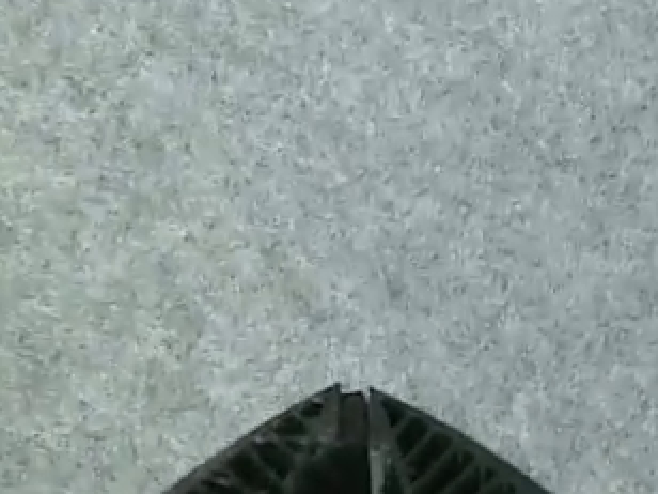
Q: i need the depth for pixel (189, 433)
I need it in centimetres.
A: 27.9
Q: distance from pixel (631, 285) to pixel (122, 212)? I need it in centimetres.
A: 14.4
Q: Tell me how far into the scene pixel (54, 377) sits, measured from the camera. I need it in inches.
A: 11.2
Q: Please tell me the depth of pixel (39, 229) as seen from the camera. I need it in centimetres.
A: 28.3
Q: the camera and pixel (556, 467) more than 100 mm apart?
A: Yes
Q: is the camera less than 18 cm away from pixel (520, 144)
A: No
